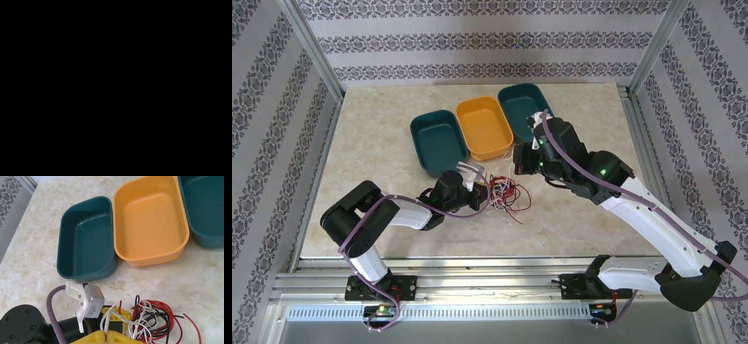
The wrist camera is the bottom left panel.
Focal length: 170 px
width of the trays seen at [151, 218] in scene (millimetres)	163
